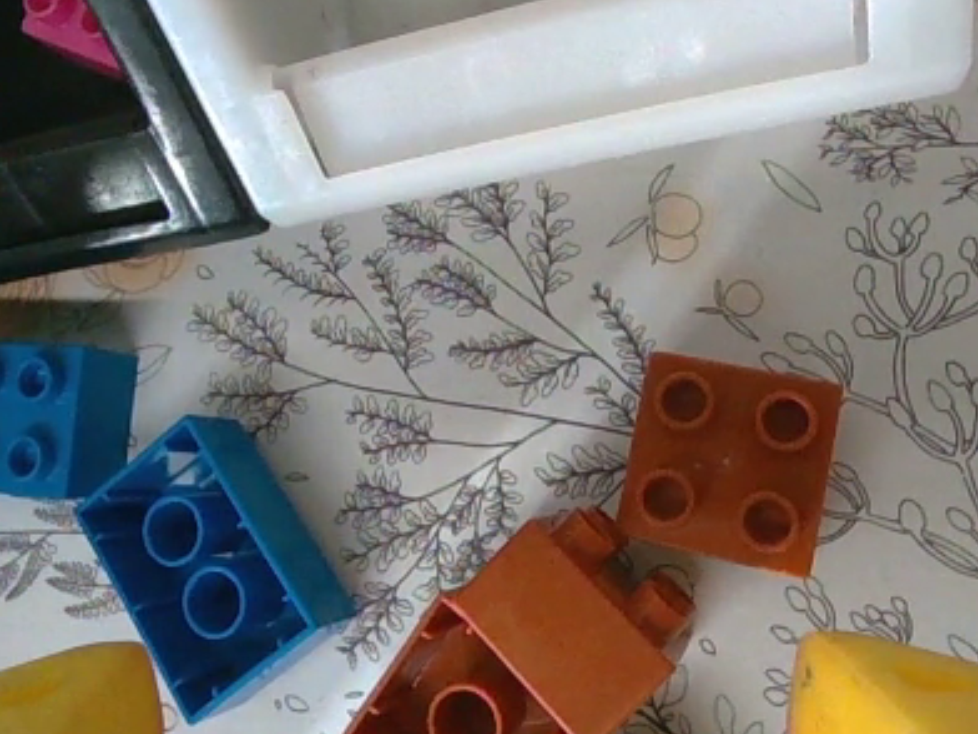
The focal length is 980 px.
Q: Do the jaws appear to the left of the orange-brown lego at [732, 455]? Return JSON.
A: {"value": true}
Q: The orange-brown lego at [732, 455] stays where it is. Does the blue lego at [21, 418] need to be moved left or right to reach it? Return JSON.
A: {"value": "right"}
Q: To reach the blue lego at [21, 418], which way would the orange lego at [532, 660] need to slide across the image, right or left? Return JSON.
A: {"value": "left"}
